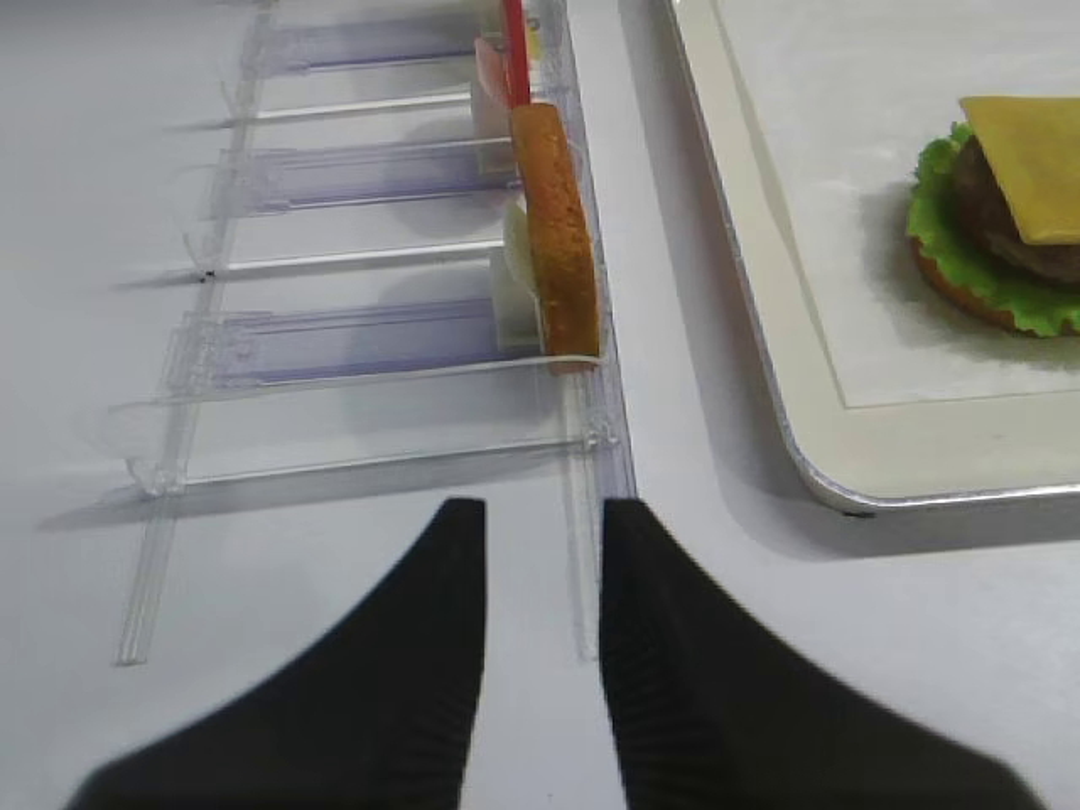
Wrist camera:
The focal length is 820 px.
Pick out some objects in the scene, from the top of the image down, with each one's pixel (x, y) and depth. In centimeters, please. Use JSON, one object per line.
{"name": "red slice", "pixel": [517, 86], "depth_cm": 35.5}
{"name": "white paper sheet", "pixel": [846, 95], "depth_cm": 42.5}
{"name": "burger with cheese", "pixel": [994, 213], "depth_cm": 32.0}
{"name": "brown bread slice", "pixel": [561, 245], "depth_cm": 26.3}
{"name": "brown bread slice", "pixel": [959, 296], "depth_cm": 33.1}
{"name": "clear acrylic rack", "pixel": [367, 309], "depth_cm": 36.6}
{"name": "beige tray", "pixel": [1026, 446], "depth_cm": 30.8}

